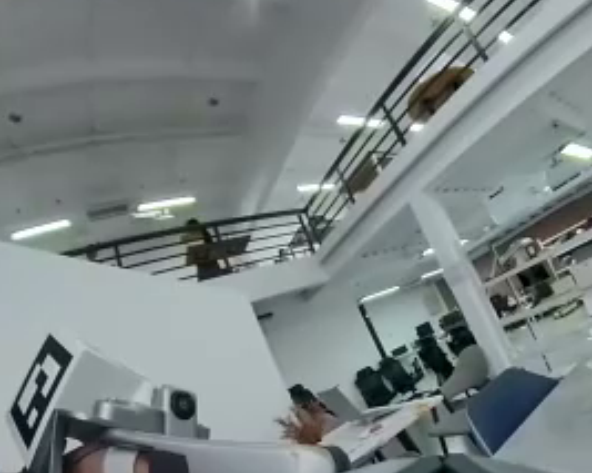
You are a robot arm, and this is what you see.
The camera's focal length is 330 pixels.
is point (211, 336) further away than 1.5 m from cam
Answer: yes
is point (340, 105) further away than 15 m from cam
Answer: no
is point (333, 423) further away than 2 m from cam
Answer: no
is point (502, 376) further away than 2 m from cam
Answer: no
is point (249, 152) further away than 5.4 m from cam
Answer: yes
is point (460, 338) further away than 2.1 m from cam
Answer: yes
